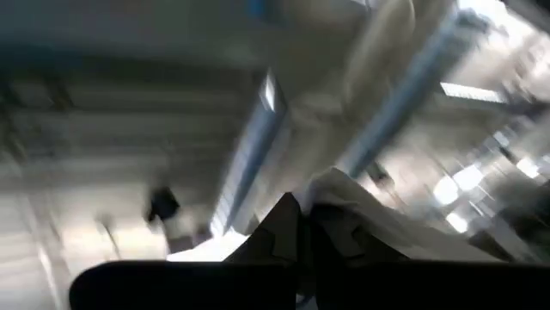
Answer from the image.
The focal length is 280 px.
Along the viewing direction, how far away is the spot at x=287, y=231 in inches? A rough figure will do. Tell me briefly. Close to 3 in.
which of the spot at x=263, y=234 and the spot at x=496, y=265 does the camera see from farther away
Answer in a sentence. The farther one is the spot at x=263, y=234.
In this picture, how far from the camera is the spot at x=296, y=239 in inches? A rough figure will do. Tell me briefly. Around 3 in.
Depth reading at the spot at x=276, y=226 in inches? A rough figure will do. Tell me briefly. Close to 3 in.
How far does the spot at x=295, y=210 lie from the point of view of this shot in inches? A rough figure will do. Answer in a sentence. I'd say 3 in.
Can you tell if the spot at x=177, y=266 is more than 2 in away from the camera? No.
